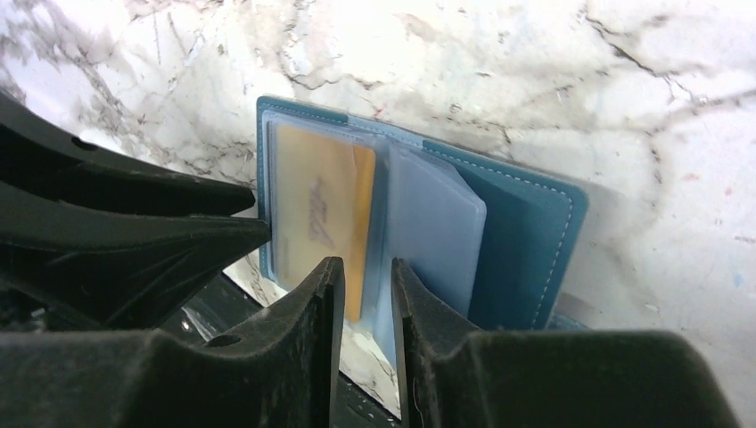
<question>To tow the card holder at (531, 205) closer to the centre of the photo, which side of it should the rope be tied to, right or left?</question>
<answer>left</answer>
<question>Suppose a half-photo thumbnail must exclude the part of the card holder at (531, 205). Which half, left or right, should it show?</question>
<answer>left</answer>
